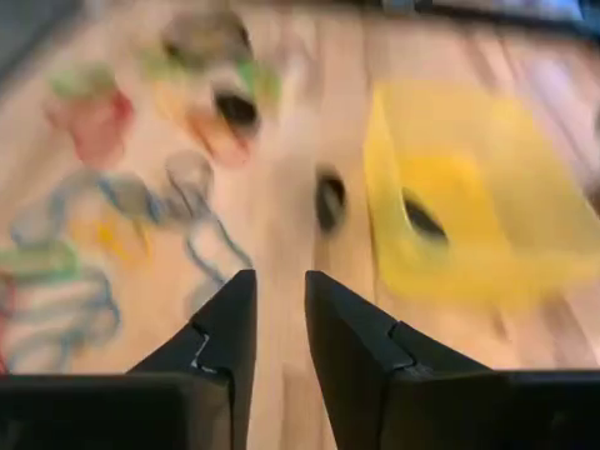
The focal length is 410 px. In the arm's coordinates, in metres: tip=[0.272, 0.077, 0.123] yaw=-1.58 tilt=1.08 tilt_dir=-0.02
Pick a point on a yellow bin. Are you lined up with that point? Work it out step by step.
Yellow bin: at (490, 231)
Going straight down, the gripper lands at: (263, 432)
Error right in the picture ≈ 0.184 m
Error up in the picture ≈ 0.150 m
Picture right, in the arm's axes = (cos(yaw), sin(yaw)) = (cos(-1.58), sin(-1.58)) = (-0.009, -1.000)
Picture up, in the arm's axes = (-sin(yaw), cos(yaw)) = (1.000, -0.009)
Move = error right * picture right + error up * picture up = 0.184 * (-0.009, -1.000) + 0.150 * (1.000, -0.009) = (0.148, -0.185) m
New position = tip + move = (0.272, 0.077) + (0.148, -0.185) = (0.420, -0.108) m
Length of the move = sqrt(0.148^2 + (-0.185)^2) = 0.237 m
Lined up (within 0.02 m)? 0.237 >= 0.02, so no
